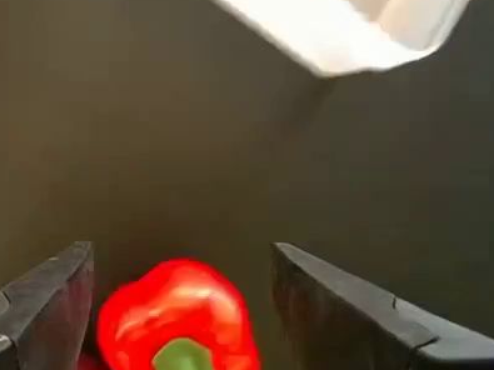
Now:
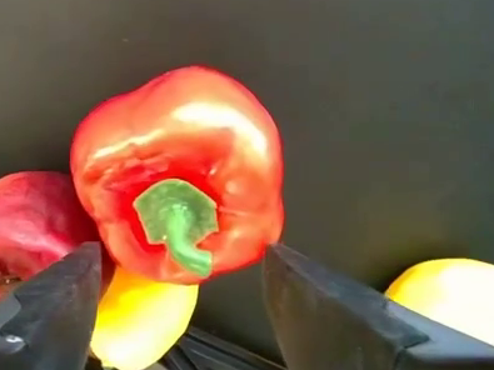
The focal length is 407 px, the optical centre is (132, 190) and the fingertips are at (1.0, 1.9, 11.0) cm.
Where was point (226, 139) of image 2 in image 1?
[210, 305]
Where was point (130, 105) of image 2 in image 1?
[141, 289]
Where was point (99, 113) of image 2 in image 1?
[118, 295]
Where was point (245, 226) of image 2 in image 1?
[235, 367]
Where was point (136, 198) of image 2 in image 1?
[154, 356]
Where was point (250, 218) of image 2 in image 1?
[237, 360]
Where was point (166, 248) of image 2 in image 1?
out of view
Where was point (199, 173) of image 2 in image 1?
[196, 331]
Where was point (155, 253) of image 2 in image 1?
out of view
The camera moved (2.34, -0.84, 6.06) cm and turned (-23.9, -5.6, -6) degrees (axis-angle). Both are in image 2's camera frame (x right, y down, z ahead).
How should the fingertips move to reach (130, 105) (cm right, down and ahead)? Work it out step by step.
Same point in image 1: (141, 289)
Lens distortion: small
Corrected for the turn = (141, 289) rotated by (23.9, 5.6, 6) degrees = (180, 119)
Disparity in x = 180 - 130 = 50 px
Pixels from centre = 180 - 132 = 48 px
Depth = (focal length * move right - pixels from centre * move ahead) / disparity = (407 * 2.34 - 48 * 6.06) / 50 = (952.38 - 290.88) / 50 = 661.5 / 50 = 13.2 cm
Right of the camera = (x - centre x) * depth / focal length = (130 - 132) * 13.2 / 407 = -0.1 cm
Down from the camera = (y - centre y) * depth / focal length = (105 - 190) * 13.2 / 407 = -2.8 cm
From the fingertips = (right, down, depth) - fingertips = (-0.1, -2.8, 13.2) - (1.0, 1.9, 11.0) = (-1.1, -4.7, 2.2) cm
If I closed now, would that point be between the fingertips? no
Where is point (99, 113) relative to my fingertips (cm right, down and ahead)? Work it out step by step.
Same point in image 1: (118, 295)
Lens distortion: small
Corrected for the turn = (118, 295) rotated by (23.9, 5.6, 6) degrees = (156, 123)
Disparity in x = 156 - 99 = 57 px
Pixels from centre = 156 - 132 = 24 px
Depth = (focal length * move right - pixels from centre * move ahead) / disparity = (407 * 2.34 - 24 * 6.06) / 57 = (952.38 - 145.44) / 57 = 806.94 / 57 = 14.2 cm
Right of the camera = (x - centre x) * depth / focal length = (99 - 132) * 14.2 / 407 = -1.2 cm
Down from the camera = (y - centre y) * depth / focal length = (113 - 190) * 14.2 / 407 = -2.7 cm
From the fingertips = (right, down, depth) - fingertips = (-1.2, -2.7, 14.2) - (1.0, 1.9, 11.0) = (-2.2, -4.6, 3.2) cm
If I closed now, would that point be between the fingertips? no
